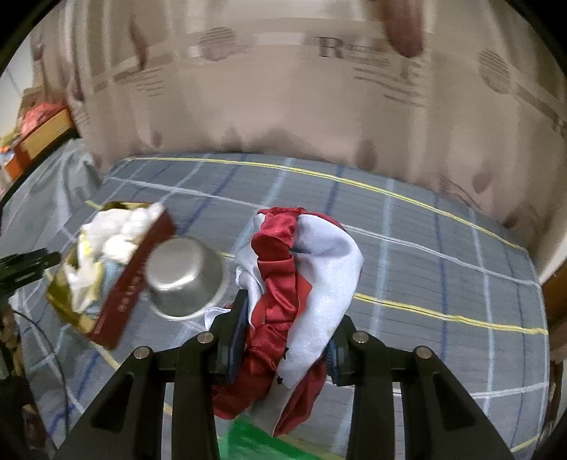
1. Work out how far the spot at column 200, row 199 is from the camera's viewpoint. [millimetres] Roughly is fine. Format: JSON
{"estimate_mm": 381}
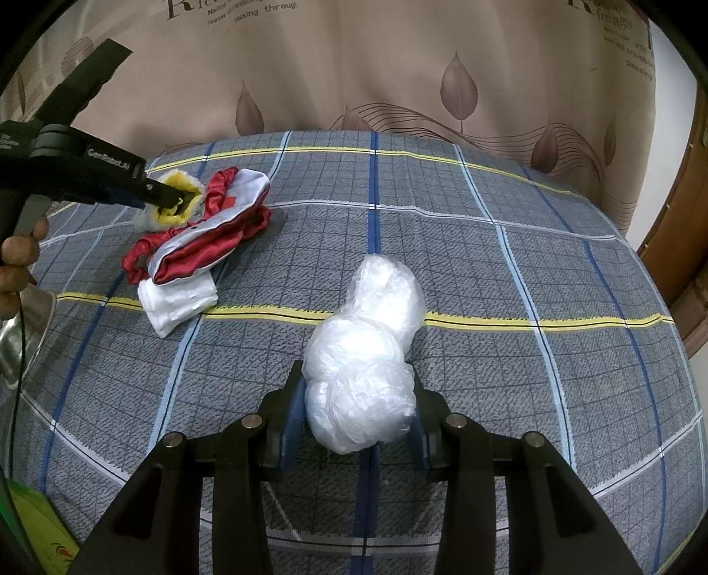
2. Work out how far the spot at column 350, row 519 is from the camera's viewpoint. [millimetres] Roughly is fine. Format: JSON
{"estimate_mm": 81}
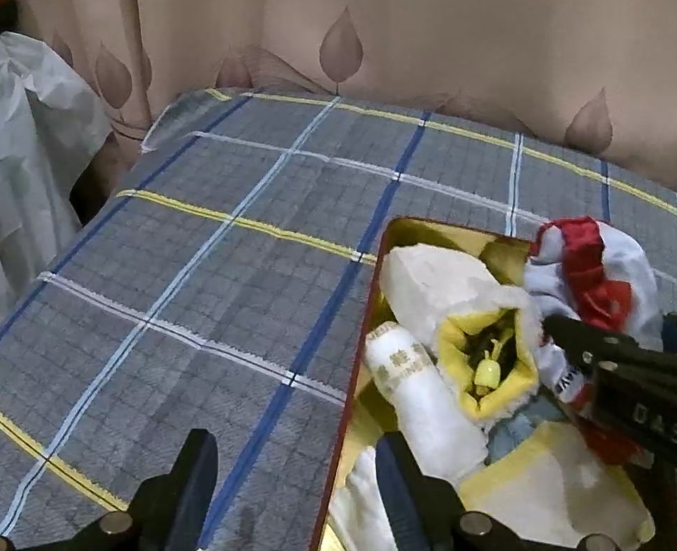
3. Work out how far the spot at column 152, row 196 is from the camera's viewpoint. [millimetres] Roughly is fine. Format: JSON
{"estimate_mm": 346}
